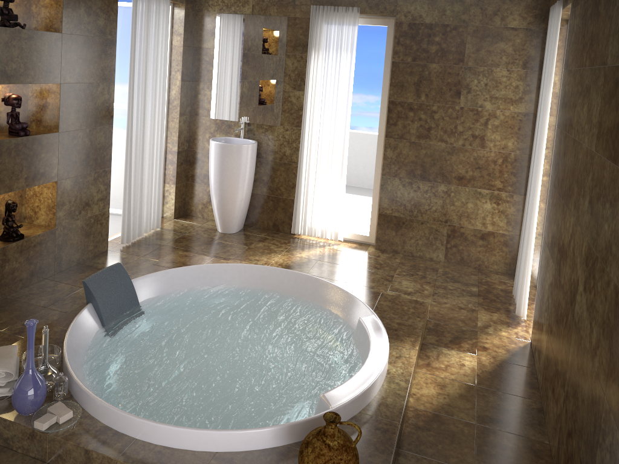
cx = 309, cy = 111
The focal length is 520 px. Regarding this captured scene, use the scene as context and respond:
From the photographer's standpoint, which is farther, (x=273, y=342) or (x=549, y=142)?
(x=549, y=142)

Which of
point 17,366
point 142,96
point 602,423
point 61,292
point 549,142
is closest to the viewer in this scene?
point 602,423

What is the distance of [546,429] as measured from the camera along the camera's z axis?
2.57 m

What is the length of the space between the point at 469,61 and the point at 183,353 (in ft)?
10.6

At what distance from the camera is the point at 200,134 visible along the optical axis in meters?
5.46

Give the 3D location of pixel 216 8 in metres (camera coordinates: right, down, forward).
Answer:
(-0.95, -1.05, 5.31)

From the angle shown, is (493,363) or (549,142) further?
(549,142)

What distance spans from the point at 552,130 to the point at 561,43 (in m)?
0.70

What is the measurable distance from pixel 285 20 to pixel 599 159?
11.4 feet

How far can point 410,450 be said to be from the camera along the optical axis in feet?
7.75

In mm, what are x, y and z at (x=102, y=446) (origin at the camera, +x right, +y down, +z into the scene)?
(-826, 1334, 2084)

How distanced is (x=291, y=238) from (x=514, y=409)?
268 centimetres

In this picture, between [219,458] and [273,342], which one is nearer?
[219,458]

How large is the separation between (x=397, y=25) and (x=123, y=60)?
2.77 metres

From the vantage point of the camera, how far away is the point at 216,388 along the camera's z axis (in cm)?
258

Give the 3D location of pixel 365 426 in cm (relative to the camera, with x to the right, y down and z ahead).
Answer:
(25, 140, 232)

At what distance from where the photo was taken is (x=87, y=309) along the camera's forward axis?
9.89ft

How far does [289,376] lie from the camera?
2.71 meters

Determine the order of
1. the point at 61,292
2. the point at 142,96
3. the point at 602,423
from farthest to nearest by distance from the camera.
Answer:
the point at 142,96
the point at 61,292
the point at 602,423

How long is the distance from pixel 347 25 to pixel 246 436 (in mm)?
3545

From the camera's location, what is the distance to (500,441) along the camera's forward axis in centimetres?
247

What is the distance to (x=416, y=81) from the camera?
4731 mm

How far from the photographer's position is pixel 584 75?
2.58m
